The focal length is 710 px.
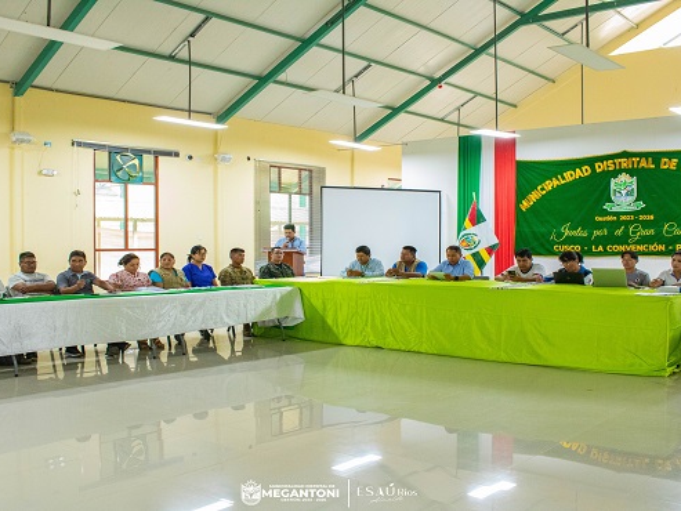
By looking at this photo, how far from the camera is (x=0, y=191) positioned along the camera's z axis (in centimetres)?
840

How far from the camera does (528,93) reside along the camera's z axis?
13.3 metres

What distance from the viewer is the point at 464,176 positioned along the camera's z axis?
10842mm

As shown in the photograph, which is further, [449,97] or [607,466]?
[449,97]

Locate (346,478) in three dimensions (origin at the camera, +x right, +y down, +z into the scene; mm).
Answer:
(23, 955, 3042)

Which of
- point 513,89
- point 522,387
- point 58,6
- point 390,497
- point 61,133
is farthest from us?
point 513,89

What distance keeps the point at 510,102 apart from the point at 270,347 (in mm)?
8381

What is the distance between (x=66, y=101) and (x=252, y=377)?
17.7 feet

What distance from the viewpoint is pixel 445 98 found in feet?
40.4

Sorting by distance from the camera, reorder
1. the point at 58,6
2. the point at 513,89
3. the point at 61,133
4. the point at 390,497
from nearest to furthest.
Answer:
the point at 390,497 → the point at 58,6 → the point at 61,133 → the point at 513,89

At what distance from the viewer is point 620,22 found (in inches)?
468

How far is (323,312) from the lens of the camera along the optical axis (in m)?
7.10

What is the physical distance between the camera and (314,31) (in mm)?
9230

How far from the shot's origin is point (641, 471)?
10.3 ft

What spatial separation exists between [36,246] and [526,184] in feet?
22.0

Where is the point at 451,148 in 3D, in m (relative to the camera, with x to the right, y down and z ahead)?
(1.71, -1.65, 11.00)

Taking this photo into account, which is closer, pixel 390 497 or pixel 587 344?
pixel 390 497

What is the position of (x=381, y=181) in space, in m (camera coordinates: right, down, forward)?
(0.80, -1.43, 13.74)

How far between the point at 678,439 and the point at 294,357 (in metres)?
3.38

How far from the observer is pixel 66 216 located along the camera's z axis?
8.98 meters

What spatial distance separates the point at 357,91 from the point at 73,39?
19.6 ft

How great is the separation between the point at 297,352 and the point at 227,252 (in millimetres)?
4677

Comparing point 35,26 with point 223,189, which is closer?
point 35,26
